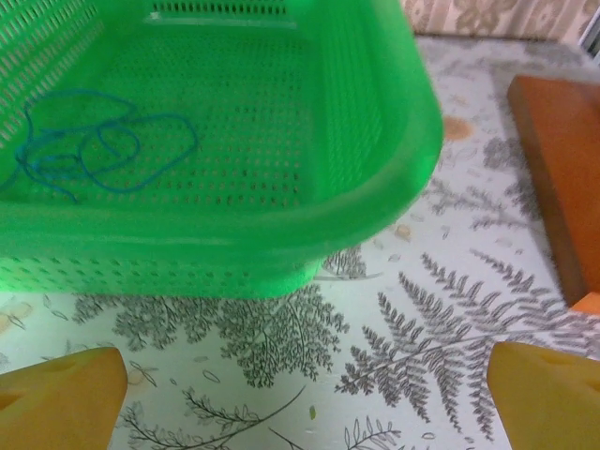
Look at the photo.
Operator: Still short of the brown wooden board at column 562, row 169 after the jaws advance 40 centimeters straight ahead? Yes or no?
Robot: no
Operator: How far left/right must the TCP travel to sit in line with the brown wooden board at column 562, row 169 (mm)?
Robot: Looks like 167 millimeters right.
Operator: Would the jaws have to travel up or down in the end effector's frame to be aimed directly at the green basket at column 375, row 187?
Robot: Shift up.
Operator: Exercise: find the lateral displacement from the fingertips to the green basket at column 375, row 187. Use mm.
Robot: About 19 millimeters right, I think.
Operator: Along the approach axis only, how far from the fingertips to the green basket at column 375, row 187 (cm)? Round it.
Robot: That'd be 3 centimeters.
